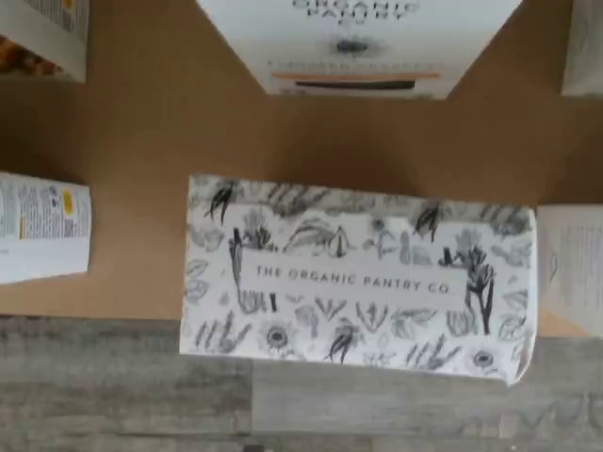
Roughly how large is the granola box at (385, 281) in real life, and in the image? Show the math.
Real span ≈ 12.1 cm
Edges: (186, 263), (536, 296)
Span in the image = sqrt((536 - 186)^2 + (296 - 263)^2) = 352 px
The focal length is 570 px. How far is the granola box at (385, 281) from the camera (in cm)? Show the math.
Distance = focal length * real span / span in the image = 570 * 12.1 / 352 = 19.6 cm
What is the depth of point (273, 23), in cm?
23.9
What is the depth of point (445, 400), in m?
0.449
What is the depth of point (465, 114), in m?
0.372
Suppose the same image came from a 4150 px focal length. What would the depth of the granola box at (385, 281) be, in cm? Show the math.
Distance = focal length * real span / span in the image = 4150 * 12.1 / 352 = 142.7 cm
